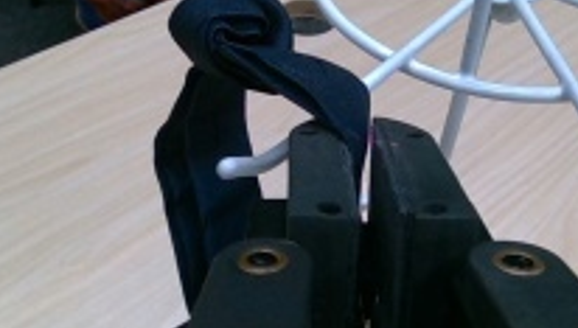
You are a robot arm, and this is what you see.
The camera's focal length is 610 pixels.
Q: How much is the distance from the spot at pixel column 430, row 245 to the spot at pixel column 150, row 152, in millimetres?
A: Just about 325 mm.
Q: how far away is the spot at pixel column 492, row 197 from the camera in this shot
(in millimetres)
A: Maybe 370 mm.
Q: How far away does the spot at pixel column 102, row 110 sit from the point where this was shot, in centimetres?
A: Approximately 41.4 cm.
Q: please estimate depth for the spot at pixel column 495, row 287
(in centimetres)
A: It's roughly 7.1 cm from the lens.
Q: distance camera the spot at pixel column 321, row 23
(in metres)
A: It's roughly 0.486 m from the lens.
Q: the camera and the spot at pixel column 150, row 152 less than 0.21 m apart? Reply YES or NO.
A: NO.
